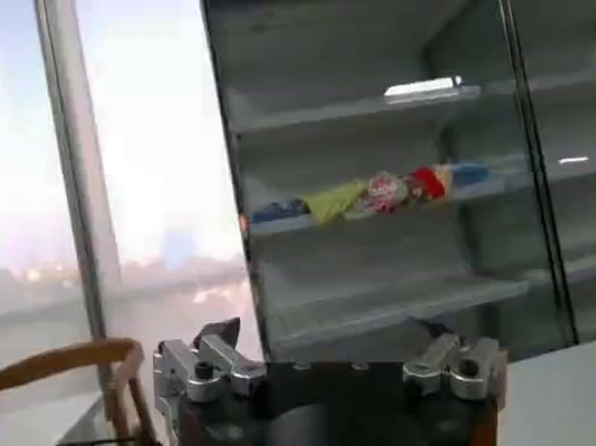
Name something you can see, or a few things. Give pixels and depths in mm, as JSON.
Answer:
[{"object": "metal shelving", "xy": [397, 206], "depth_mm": 1283}]

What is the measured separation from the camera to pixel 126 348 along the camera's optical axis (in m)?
1.50

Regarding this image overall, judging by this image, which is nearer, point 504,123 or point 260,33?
point 504,123

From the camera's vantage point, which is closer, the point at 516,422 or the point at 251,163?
the point at 516,422

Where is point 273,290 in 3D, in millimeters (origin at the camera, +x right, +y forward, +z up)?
(-98, 1609, -271)

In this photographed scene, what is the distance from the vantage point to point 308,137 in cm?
153.6

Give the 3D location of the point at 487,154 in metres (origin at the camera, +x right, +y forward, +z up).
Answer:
(0.707, 1.490, 0.256)

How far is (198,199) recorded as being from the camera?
1.79 m

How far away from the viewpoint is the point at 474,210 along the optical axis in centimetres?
164.9

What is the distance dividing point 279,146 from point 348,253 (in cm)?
51.9

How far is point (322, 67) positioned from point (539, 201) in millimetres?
991

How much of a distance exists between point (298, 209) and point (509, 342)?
1018mm

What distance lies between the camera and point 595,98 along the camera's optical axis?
5.822 feet

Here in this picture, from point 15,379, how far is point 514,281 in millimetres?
1831

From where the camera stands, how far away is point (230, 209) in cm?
179.9

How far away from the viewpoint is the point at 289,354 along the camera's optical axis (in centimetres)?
158.4

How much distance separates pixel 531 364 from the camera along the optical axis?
1.914ft
